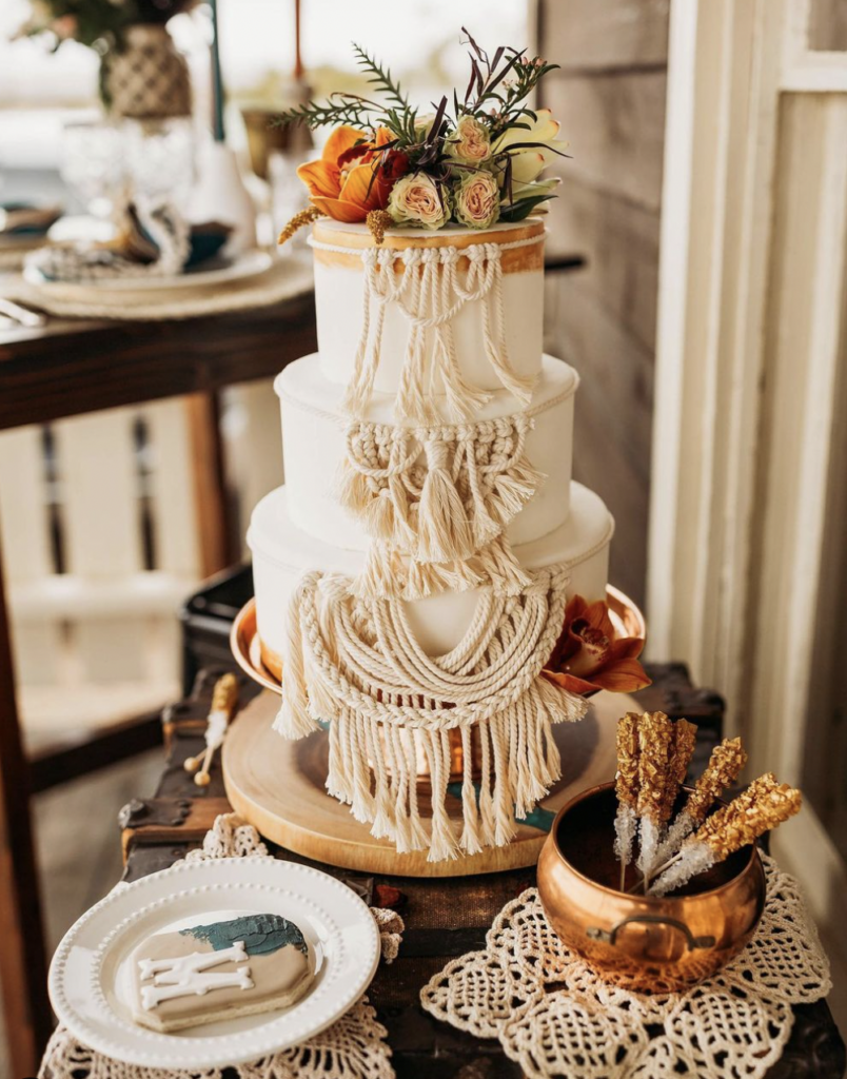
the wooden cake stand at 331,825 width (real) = 268 mm.
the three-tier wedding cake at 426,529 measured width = 226 mm.
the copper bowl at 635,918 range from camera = 994 mm.
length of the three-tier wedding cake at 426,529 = 389 mm.
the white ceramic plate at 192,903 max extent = 197 mm.
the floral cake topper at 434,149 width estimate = 161 mm.
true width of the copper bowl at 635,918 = 126 mm.
